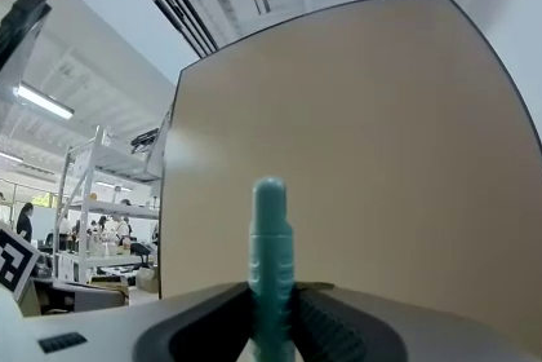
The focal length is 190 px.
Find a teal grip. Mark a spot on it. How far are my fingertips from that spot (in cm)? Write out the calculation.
Where the fingertips would meet: pixel (259, 276), depth ~ 10.7 cm
Teal grip: pixel (269, 239), depth ~ 9.4 cm
Ahead = object depth - fingertip depth = 9.4 - 10.7 = -1.3 cm
Right of the fingertips ~ 0.6 cm
Down from the fingertips ~ -2.5 cm
Distance = sqrt(ahead**2 + right**2 + down**2) = sqrt((-1.3)**2 + 0.6**2 + (-2.5)**2) = 2.9 cm
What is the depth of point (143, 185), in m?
2.376
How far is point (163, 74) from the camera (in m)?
1.446
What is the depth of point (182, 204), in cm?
46.9
